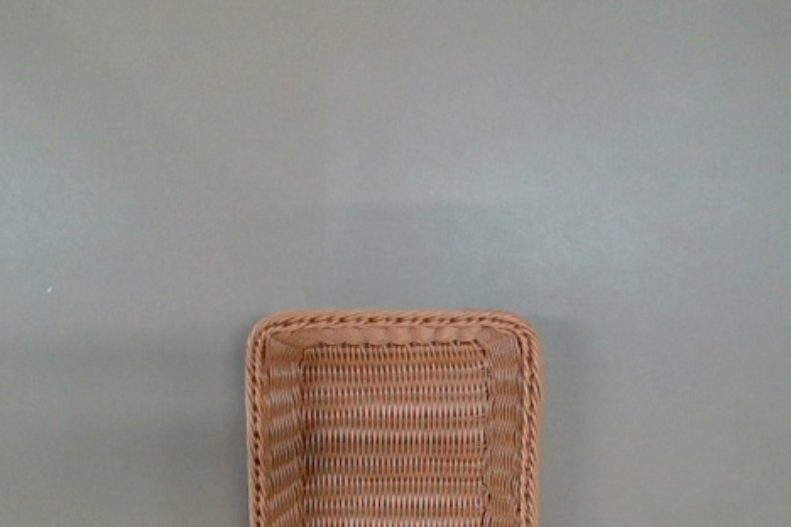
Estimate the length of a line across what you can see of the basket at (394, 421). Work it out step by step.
Physical size ~ 23.9 cm
Edges: (250, 504), (534, 504)
Size in the image = 534 - 250 = 284 px
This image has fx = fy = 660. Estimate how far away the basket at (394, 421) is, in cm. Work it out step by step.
Distance = focal length * physical size / size in the image = 660 * 23.9 / 284 = 55.5 cm
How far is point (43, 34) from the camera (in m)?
0.572
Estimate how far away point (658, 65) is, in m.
0.572
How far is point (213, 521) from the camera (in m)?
0.609
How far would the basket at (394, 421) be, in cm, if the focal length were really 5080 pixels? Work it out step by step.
Distance = focal length * physical size / size in the image = 5080 * 23.9 / 284 = 427.5 cm
